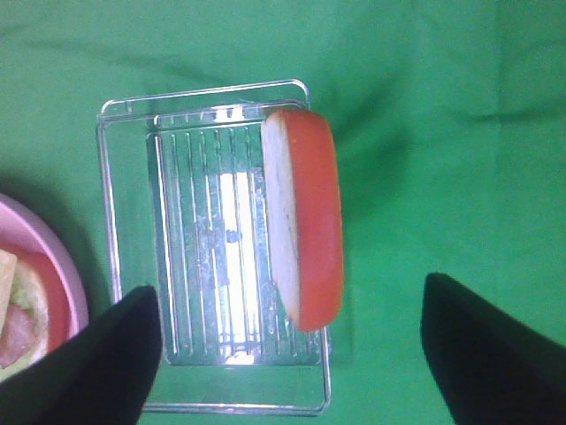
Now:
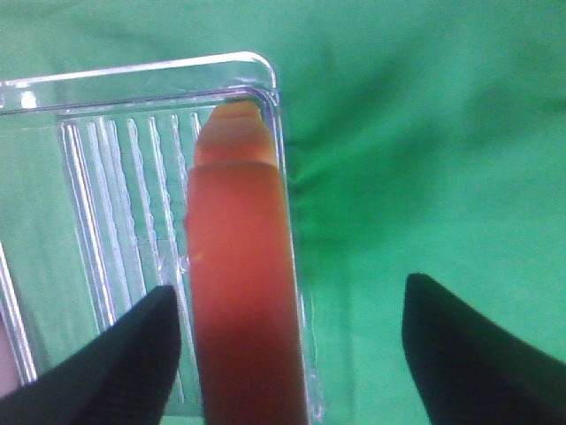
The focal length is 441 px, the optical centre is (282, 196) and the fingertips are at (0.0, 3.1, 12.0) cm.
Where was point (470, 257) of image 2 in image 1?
[430, 223]
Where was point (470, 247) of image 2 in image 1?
[430, 216]
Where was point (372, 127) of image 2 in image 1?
[364, 135]
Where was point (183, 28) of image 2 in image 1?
[243, 70]
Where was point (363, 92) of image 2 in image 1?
[358, 112]
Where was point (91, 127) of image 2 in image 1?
[172, 138]
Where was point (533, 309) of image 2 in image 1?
[474, 260]
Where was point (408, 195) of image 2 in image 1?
[387, 180]
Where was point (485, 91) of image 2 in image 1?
[434, 111]
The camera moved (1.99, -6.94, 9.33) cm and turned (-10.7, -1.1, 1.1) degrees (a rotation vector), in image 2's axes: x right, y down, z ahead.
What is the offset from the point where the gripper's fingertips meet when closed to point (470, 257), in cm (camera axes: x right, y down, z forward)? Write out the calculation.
In image 1: (430, 223)
Lens distortion: small
With the camera's turn undone = (430, 223) rotated by (10.7, 1.1, -1.1) degrees = (440, 137)
Shift in y = 137 - 257 = -120 px
Pixels from centre = 137 - 196 = -59 px
Depth = (focal length * move down - pixels from centre * move ahead) / shift = (441 * (-6.94) - (-59) * 9.33) / (-120) = (-3060.54 - (-550.47)) / (-120) = -2510.07 / (-120) = 20.9 cm
Right of the camera = (x - centre x) * depth / focal length = (470 - 282) * 20.9 / 441 = 8.9 cm
Down from the camera = (y - centre y) * depth / focal length = (257 - 196) * 20.9 / 441 = 2.9 cm
Offset = (right, down, depth) - fingertips = (8.9, 2.9, 20.9) - (0.0, 3.1, 12.0) = (8.9, -0.2, 8.9) cm
If I closed now, would that point be between the fingertips? no
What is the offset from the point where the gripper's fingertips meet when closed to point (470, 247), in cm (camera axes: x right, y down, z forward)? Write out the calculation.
In image 1: (430, 216)
Lens distortion: small
With the camera's turn undone = (430, 216) rotated by (10.7, 1.1, -1.1) degrees = (441, 130)
Shift in y = 130 - 247 = -117 px
Pixels from centre = 130 - 196 = -66 px
Depth = (focal length * move down - pixels from centre * move ahead) / shift = (441 * (-6.94) - (-66) * 9.33) / (-117) = (-3060.54 - (-615.78)) / (-117) = -2444.76 / (-117) = 20.9 cm
Right of the camera = (x - centre x) * depth / focal length = (470 - 282) * 20.9 / 441 = 8.9 cm
Down from the camera = (y - centre y) * depth / focal length = (247 - 196) * 20.9 / 441 = 2.4 cm
Offset = (right, down, depth) - fingertips = (8.9, 2.4, 20.9) - (0.0, 3.1, 12.0) = (8.9, -0.7, 8.9) cm
If I closed now, would that point be between the fingertips? no
